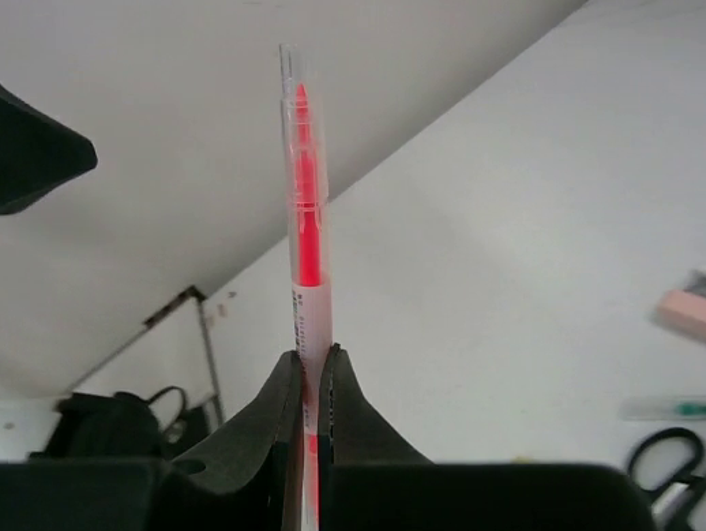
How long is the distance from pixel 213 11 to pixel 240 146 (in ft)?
0.492

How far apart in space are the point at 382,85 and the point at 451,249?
26.8 cm

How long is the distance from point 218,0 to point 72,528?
0.637m

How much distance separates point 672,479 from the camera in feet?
0.972

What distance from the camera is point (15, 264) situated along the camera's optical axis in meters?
0.645

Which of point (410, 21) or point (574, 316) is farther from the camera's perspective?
point (410, 21)

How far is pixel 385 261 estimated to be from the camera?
0.561 m

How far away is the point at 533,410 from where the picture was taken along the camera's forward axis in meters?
0.370

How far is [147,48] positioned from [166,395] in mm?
381

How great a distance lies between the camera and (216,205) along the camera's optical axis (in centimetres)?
68.9

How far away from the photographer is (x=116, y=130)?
1.998 ft

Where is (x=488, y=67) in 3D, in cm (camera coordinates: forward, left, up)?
(70.6, -17.4, 25.3)

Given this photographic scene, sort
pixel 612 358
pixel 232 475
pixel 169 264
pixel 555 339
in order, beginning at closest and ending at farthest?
pixel 232 475, pixel 612 358, pixel 555 339, pixel 169 264

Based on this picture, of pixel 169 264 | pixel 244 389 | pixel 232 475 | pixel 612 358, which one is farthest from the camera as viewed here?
pixel 169 264

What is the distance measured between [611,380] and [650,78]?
1.059ft

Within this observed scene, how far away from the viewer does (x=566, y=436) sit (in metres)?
0.347

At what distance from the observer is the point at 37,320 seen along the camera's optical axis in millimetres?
691

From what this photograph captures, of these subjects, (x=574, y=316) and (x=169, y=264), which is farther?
(x=169, y=264)

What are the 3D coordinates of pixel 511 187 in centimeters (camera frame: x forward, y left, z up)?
(52.8, -15.3, 7.5)

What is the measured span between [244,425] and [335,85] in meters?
0.620

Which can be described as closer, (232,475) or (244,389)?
(232,475)

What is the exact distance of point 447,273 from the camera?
1.640 ft

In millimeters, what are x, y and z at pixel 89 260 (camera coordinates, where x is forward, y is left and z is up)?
(673, 335, 7)
